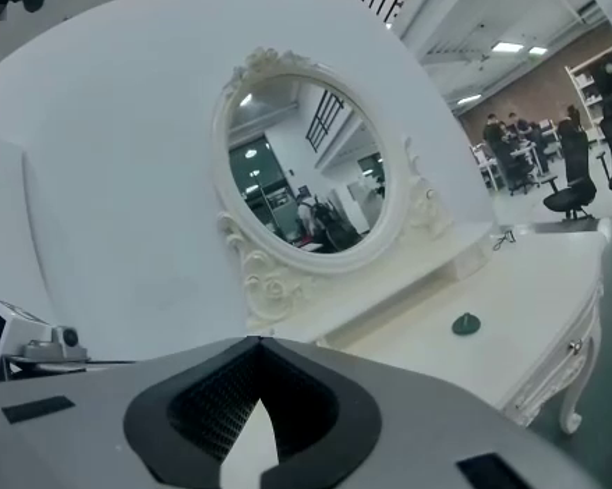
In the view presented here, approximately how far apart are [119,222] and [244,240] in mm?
411

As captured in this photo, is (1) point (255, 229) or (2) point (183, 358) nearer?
(2) point (183, 358)

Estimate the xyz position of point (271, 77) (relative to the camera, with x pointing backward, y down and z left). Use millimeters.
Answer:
(-532, -517, 90)

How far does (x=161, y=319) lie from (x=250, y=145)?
0.589 meters

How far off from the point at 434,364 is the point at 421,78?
916 millimetres

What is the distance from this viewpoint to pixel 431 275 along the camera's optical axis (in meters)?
0.573

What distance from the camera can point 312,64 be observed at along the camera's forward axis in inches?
20.60

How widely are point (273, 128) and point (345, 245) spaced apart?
416 millimetres

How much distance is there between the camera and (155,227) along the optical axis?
1.670ft

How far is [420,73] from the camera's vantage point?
2.105ft

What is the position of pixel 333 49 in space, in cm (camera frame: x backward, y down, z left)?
(-54.5, -64.3, -12.1)

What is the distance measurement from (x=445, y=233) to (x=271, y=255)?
54.1 centimetres

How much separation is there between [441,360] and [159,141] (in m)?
0.871

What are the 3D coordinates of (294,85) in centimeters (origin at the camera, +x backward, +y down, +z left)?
(-57.4, -51.1, 1.9)

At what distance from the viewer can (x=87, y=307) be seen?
0.458 meters

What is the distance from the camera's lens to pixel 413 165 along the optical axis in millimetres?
599

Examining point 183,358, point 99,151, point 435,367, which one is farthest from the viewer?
point 99,151

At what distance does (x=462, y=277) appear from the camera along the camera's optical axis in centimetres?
52.0

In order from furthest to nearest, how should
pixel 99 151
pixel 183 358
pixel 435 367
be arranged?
pixel 99 151
pixel 435 367
pixel 183 358

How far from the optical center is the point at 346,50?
557mm

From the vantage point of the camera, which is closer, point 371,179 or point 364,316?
point 364,316

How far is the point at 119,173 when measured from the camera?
47.5cm
